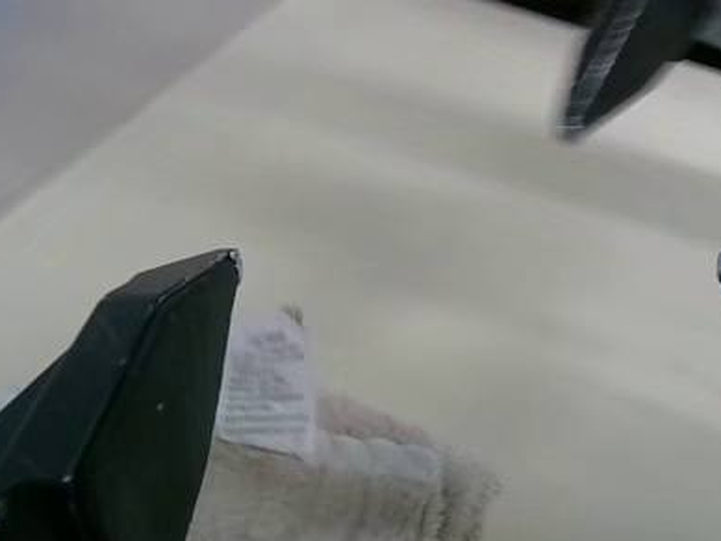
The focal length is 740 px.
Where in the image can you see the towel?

x=328, y=536

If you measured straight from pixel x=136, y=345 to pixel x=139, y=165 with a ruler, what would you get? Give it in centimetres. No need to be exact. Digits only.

27

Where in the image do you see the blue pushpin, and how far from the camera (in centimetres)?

not in the image

